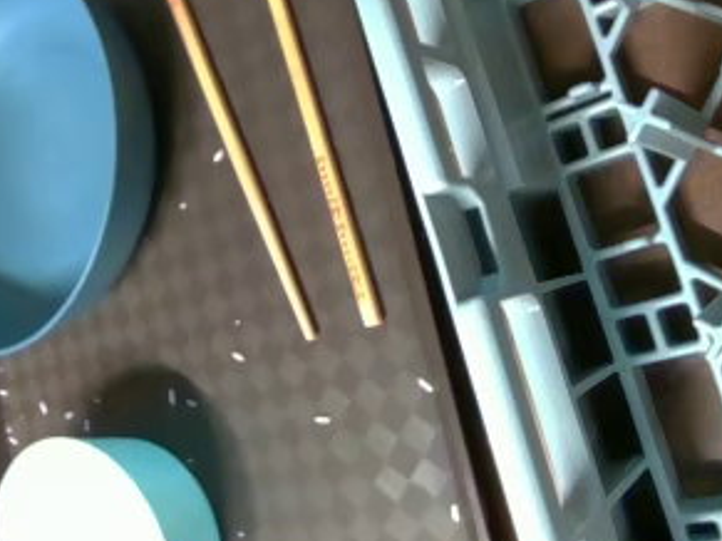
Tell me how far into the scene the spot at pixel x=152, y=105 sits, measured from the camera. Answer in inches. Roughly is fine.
About 15 inches.

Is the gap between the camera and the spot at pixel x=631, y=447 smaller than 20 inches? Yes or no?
Yes.

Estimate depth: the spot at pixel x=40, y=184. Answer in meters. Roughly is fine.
Its depth is about 0.43 meters.

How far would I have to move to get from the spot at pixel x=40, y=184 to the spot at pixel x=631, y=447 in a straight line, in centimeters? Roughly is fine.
approx 32 centimeters

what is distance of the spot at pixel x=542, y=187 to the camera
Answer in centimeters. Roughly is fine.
26 centimeters.

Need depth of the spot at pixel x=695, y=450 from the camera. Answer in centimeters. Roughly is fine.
That's 27 centimeters.

